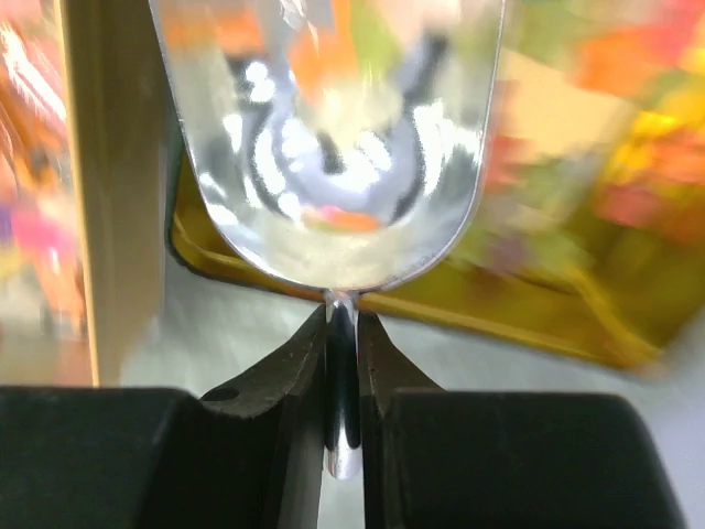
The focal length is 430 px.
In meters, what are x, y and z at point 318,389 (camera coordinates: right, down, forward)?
(-0.010, 0.030, 0.102)

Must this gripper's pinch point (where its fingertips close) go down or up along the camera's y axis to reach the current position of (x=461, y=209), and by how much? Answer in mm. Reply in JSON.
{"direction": "up", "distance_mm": 30}

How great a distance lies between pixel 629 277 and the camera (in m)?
0.170

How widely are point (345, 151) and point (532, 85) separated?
0.077 meters

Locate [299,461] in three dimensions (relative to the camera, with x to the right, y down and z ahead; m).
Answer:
(-0.011, 0.034, 0.074)

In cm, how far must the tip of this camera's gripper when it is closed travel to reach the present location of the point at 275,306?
5.0

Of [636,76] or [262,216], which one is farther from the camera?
[636,76]

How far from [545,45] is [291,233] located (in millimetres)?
95

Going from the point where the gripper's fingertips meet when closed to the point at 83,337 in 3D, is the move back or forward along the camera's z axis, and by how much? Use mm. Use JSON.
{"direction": "forward", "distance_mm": 29}

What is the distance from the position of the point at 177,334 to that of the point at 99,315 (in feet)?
0.261

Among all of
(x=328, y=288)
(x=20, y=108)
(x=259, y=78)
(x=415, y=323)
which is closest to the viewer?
(x=259, y=78)

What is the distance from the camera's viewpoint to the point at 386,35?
0.080 metres

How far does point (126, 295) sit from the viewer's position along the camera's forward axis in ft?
0.433

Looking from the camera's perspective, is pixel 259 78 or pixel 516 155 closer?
pixel 259 78

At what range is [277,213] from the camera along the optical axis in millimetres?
95

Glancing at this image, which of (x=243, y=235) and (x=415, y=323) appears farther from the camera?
(x=415, y=323)

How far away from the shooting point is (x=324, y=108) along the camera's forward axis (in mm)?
86

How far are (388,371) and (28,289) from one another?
15.1 centimetres

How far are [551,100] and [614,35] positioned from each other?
0.023 metres

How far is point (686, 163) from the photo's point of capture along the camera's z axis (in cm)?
14.7

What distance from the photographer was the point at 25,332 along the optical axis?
0.175 meters

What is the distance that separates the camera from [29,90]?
0.121 meters

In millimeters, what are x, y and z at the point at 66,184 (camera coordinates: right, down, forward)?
(-96, -25, 139)

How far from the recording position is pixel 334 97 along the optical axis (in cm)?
8.5

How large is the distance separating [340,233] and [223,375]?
0.142 meters

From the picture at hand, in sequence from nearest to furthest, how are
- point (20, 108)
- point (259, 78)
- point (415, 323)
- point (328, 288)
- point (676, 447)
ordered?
1. point (259, 78)
2. point (328, 288)
3. point (20, 108)
4. point (415, 323)
5. point (676, 447)

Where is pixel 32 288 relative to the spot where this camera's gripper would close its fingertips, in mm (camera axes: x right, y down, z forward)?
(-119, -9, 13)
